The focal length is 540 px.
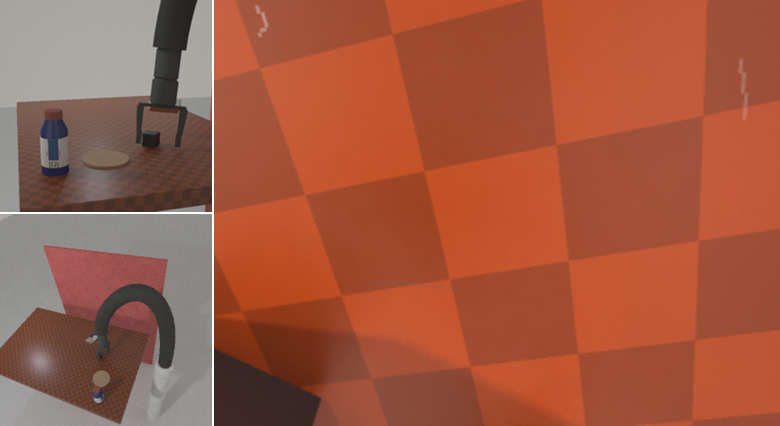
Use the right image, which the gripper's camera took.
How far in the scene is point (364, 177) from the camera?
6.3 centimetres

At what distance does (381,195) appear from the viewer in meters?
0.064

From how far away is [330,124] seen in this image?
0.061m

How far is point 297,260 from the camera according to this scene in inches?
2.65

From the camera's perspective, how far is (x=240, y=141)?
0.199 feet

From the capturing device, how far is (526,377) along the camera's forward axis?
0.254 ft
